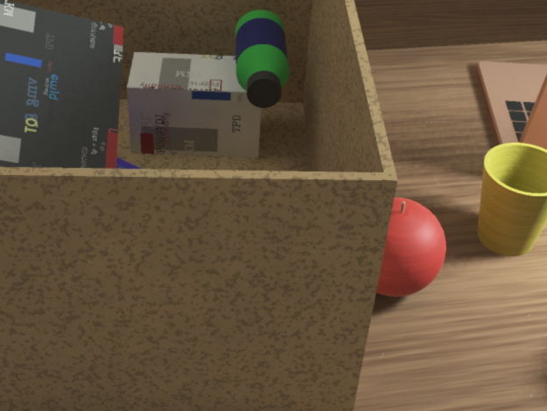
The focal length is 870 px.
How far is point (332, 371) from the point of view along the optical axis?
0.583 m

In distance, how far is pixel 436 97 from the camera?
94.1cm

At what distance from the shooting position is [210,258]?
1.667ft

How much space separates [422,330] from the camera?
2.252ft

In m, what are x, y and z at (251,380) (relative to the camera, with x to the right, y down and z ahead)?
(-0.015, 0.119, 0.586)

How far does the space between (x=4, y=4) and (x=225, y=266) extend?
0.262m

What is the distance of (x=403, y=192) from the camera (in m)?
0.816

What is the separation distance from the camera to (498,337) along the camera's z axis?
2.249 ft

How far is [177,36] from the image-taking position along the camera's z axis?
85.4 centimetres

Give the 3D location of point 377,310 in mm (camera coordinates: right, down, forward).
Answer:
(84, 85, 700)

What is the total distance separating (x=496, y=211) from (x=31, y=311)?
0.394 metres

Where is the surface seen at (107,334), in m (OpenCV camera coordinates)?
(-0.105, 0.082, 0.548)

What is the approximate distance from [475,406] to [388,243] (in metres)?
0.135

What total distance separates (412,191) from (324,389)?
0.279 metres

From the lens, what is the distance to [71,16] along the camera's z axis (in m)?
0.633

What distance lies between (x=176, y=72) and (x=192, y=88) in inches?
1.19

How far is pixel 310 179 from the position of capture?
18.60 inches
